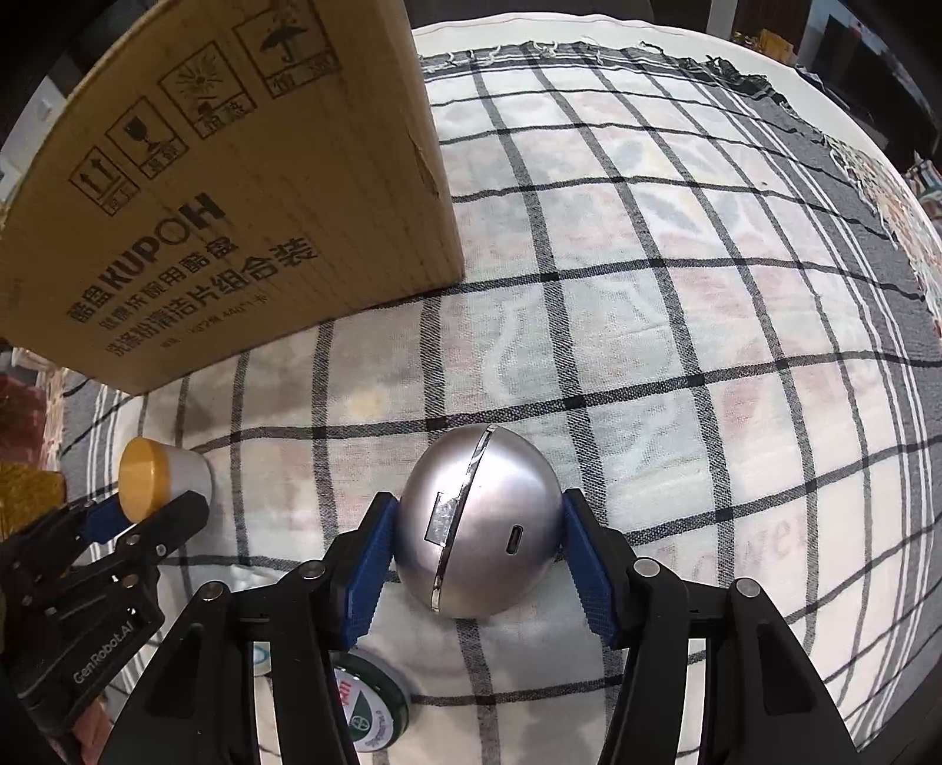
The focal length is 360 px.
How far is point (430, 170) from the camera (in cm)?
8.7
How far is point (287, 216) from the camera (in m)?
0.09
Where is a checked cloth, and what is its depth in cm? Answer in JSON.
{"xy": [682, 303], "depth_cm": 13.8}
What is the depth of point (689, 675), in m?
0.10
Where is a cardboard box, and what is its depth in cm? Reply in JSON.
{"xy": [240, 182], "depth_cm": 6.9}
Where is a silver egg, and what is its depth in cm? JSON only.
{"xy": [478, 519], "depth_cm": 9.7}
